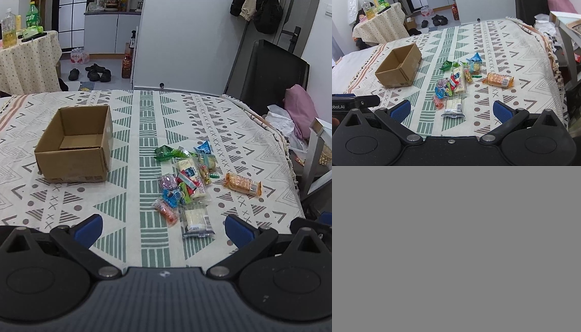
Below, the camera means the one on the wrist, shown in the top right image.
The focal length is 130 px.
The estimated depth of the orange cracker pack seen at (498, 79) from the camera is 40.0cm.
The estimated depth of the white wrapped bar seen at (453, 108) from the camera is 37.1cm.
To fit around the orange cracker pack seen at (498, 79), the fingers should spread 4.2cm.
